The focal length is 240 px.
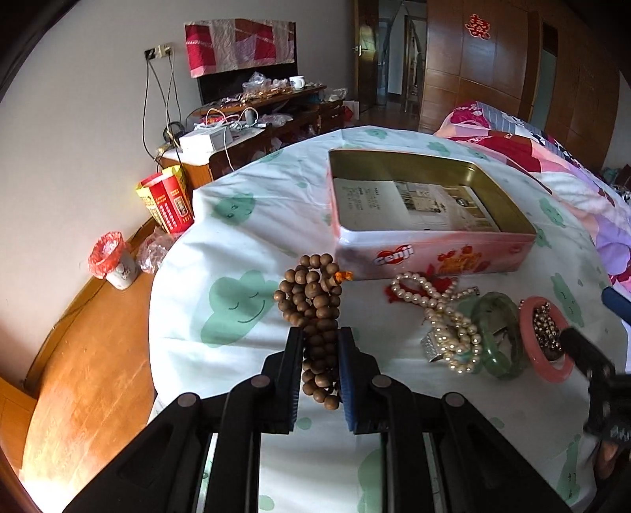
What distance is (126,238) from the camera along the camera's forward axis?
1.058m

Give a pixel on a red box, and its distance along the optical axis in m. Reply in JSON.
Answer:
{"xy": [166, 201], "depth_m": 0.999}

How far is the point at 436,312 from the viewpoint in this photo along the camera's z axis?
0.143 metres

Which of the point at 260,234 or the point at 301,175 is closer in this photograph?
the point at 260,234

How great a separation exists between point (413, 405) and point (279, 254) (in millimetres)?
154

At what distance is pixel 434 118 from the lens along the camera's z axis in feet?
7.572

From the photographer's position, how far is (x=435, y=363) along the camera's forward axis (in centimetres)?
13.7

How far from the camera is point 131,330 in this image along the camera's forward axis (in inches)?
31.57

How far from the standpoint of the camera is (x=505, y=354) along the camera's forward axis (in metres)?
0.136

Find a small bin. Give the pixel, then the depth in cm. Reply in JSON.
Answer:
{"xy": [114, 261], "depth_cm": 81.3}

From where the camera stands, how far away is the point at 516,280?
18.0 centimetres

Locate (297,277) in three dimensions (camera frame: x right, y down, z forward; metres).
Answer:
(-0.012, 0.003, 0.134)

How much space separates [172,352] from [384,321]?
15.1 centimetres

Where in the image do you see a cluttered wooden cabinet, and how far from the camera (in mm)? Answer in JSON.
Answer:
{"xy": [252, 118], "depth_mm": 1019}

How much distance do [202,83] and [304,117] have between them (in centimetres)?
70.8

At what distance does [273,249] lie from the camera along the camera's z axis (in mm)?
196

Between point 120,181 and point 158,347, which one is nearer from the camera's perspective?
point 158,347

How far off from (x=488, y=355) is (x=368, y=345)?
81 mm

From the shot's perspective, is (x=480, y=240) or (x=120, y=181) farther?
(x=120, y=181)

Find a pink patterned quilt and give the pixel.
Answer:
(552,158)

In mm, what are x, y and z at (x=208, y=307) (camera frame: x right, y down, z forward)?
(-77, 25, 156)

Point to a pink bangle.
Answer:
(546, 339)

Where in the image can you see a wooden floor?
[87, 355]
